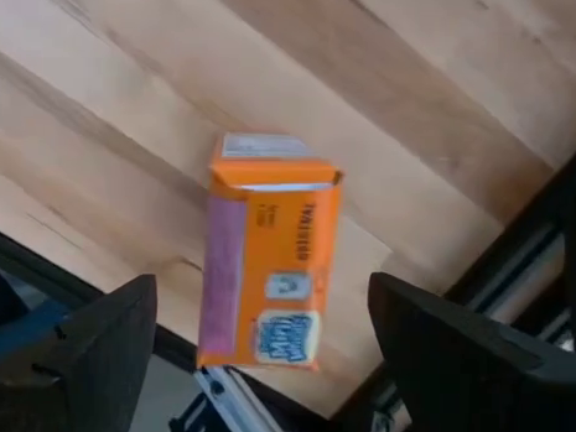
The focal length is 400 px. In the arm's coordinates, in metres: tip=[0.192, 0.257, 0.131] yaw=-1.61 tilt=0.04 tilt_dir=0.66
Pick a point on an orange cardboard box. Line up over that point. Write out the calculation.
Orange cardboard box: pixel (268, 265)
Going straight down, the gripper lands at: (265, 263)
Offset right in the image ~ 0.001 m
Offset up in the image ~ -0.001 m
Image right, in the arm's axes = (cos(yaw), sin(yaw)) = (cos(-1.61), sin(-1.61)) = (-0.039, -0.999)
Image up, in the arm's axes = (-sin(yaw), cos(yaw)) = (0.999, -0.039)
Move = offset right * image right + offset up * image up = 0.001 * (-0.039, -0.999) + (-0.001) * (0.999, -0.039) = (-0.001, -0.001) m
New position = tip + move = (0.192, 0.257) + (-0.001, -0.001) = (0.191, 0.256) m
Distance to move = sqrt((-0.001)**2 + (-0.001)**2) = 0.001 m
Lined up already (within 0.02 m)? 0.001 < 0.02, so yes
